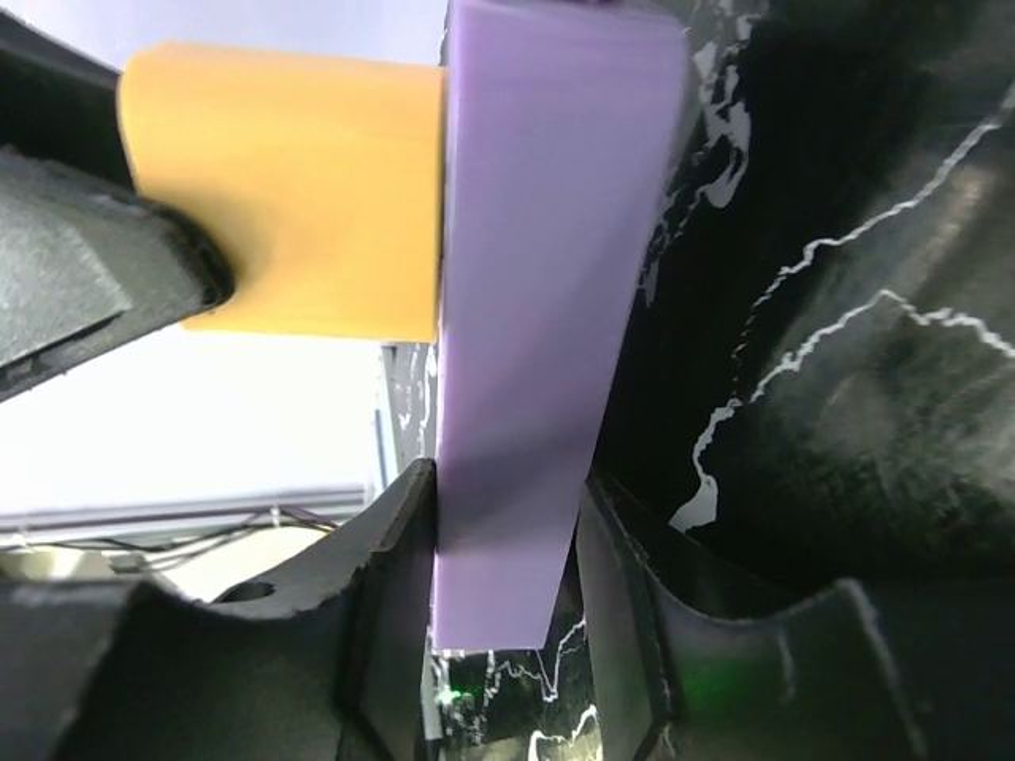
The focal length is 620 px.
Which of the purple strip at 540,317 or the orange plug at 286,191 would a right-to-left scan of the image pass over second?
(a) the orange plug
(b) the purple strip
a
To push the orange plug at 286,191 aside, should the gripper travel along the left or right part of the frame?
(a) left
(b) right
a
